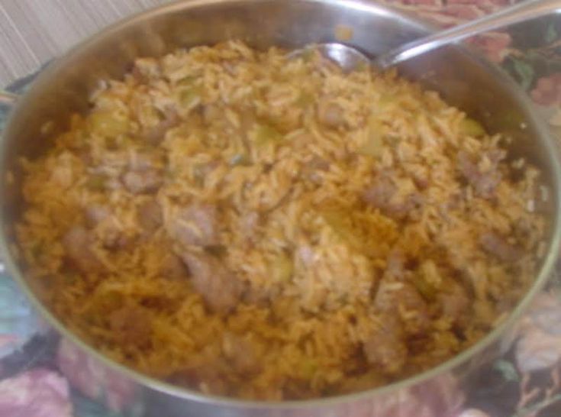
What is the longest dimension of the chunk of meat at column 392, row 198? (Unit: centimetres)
~3.0 centimetres
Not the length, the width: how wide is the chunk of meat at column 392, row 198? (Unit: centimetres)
~1.7 centimetres
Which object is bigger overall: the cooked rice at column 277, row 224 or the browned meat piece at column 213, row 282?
the cooked rice
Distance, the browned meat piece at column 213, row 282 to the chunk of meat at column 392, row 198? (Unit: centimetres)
~10.5 centimetres
